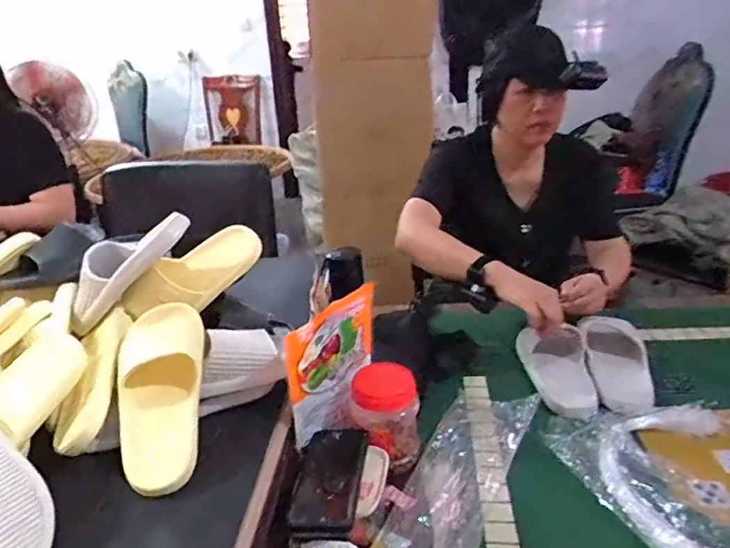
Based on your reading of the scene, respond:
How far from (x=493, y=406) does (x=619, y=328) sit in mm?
309

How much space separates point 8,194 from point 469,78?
71.30 inches

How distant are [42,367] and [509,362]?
75.8 cm

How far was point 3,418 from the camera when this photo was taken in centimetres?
63.3

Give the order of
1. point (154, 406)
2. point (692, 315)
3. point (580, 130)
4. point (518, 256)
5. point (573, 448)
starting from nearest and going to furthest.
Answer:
point (154, 406) < point (573, 448) < point (692, 315) < point (518, 256) < point (580, 130)

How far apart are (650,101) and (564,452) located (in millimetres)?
2118

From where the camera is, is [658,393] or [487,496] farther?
[658,393]

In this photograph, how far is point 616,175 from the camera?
2.421 metres

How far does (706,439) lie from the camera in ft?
2.580

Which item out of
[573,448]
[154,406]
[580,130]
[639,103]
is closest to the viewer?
[154,406]

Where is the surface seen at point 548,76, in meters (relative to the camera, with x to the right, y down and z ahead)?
(0.356, -0.383, 1.069)

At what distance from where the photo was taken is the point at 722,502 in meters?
0.704

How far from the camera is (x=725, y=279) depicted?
182.2 centimetres

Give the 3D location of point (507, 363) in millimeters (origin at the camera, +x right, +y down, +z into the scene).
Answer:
(267, 168, 1037)

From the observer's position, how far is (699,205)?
1865 mm

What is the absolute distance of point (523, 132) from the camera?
1.254 metres

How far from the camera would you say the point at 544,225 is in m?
1.351

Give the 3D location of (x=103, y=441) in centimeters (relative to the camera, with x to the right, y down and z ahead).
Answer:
(-32.5, 20.9, 68.7)

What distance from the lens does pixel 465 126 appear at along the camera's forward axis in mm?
2701

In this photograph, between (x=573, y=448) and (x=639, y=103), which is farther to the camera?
(x=639, y=103)

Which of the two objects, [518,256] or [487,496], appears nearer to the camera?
[487,496]

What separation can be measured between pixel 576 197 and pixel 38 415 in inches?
44.84

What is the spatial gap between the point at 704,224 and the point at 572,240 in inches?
30.08
